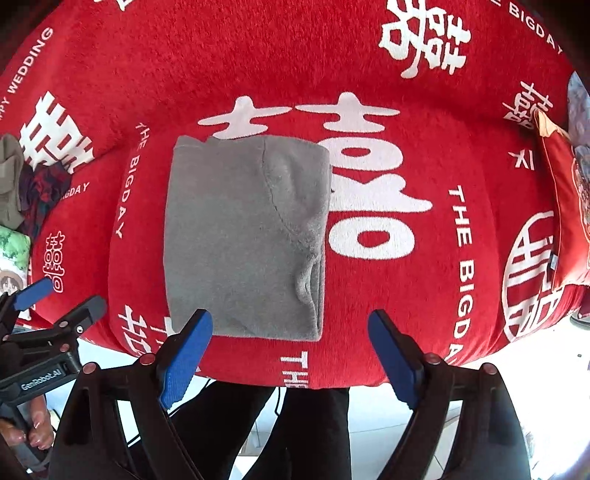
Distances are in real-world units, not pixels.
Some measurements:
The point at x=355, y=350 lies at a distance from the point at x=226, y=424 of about 27.4 centimetres.
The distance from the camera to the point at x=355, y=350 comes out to 29.5 centimetres.
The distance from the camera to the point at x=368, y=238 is 30.1 centimetres.
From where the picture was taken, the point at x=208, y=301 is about 27.7 centimetres away.
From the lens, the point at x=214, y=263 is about 27.7 centimetres away.
